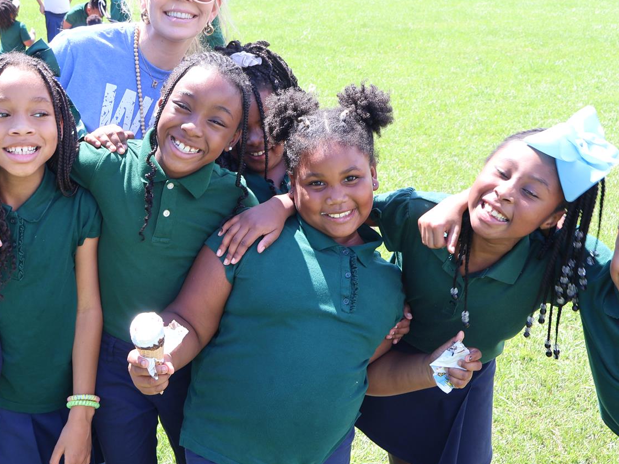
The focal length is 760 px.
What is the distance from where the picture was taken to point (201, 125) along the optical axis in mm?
2240

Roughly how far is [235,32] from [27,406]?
1.86 metres

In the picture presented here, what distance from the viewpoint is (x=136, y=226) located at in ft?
7.40

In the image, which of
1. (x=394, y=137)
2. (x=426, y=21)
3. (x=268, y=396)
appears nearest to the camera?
(x=268, y=396)

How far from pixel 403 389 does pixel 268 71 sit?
124 centimetres

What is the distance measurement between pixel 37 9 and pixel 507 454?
791 inches

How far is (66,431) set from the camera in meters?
2.29

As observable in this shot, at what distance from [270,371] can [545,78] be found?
10.6 meters

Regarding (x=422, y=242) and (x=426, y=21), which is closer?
(x=422, y=242)

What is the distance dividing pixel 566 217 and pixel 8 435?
6.02 feet

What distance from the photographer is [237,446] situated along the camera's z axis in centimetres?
214

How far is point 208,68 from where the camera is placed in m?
2.31

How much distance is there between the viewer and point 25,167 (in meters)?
2.17

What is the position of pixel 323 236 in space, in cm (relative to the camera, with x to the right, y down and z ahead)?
(4, 1, 226)

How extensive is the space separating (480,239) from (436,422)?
2.27 ft

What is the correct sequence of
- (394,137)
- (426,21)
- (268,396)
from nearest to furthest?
(268,396) → (394,137) → (426,21)

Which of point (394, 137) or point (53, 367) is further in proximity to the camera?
point (394, 137)

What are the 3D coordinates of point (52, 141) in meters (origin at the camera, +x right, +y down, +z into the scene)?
(-0.77, -0.27, 2.23)

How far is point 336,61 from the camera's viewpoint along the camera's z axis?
41.6 feet

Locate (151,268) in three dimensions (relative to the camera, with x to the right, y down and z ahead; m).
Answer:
(-0.47, 0.11, 2.27)

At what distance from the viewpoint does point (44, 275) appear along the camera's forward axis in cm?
224

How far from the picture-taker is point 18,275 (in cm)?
222
